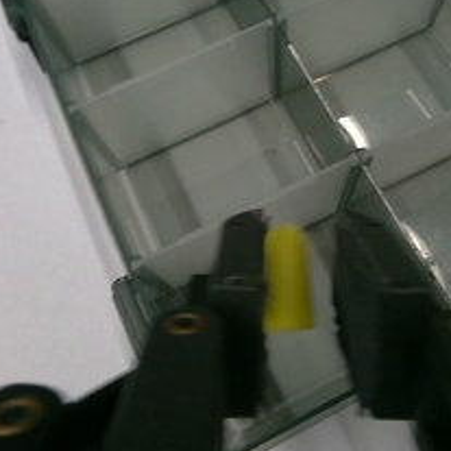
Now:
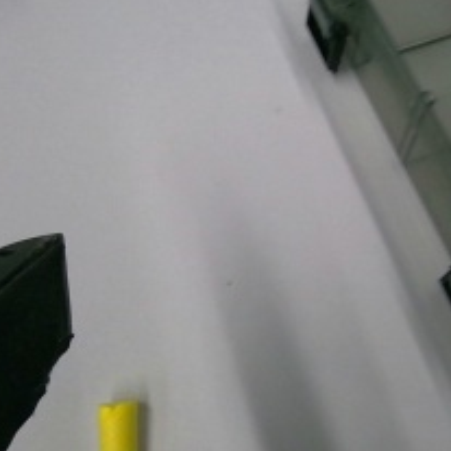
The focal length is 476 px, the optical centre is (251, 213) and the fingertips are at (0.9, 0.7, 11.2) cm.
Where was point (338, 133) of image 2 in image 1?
[59, 141]
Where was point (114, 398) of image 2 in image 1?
out of view
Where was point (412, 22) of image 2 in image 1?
[120, 13]
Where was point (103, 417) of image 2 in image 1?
out of view
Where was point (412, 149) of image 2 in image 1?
[95, 168]
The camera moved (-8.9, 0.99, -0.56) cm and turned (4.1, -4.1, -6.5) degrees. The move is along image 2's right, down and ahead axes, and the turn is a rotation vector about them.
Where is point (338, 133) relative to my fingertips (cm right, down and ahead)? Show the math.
Same point in image 1: (59, 141)
Lens distortion: small
Corrected for the turn = (59, 141) rotated by (-4.1, 4.1, 6.5) degrees = (106, 158)
Shift in x = 106 − 338 = -232 px
Pixels from centre = 106 − 251 = -145 px
Depth = (focal length × move right − pixels from centre × move ahead) / shift = (476 × (-8.9) − (-145) × (-0.56)) / (-232) = (-4236.4 − 81.2) / (-232) = -4317.6 / (-232) = 18.6 cm
Right of the camera = (x − centre x) × depth / focal length = (338 − 251) × 18.6 / 476 = 3.4 cm
Down from the camera = (y − centre y) × depth / focal length = (133 − 213) × 18.6 / 476 = -3.1 cm
Offset = (right, down, depth) − fingertips = (3.4, -3.1, 18.6) − (0.9, 0.7, 11.2) = (2.5, -3.8, 7.4) cm
Between the fingers? no
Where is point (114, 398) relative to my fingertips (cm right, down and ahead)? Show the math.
Same point in image 1: out of view, so can't triangulate
Depth ≈ 15.8 cm
Right of the camera = (x − centre x) × depth / focal length = (114 − 251) × 15.8 / 476 = -4.5 cm
Down from the camera = (y − centre y) × depth / focal length = (398 − 213) × 15.8 / 476 = 6.1 cm
Offset = (right, down, depth) − fingertips = (-4.5, 6.1, 15.8) − (0.9, 0.7, 11.2) = (-5.4, 5.4, 4.6) cm
Between the fingers? no
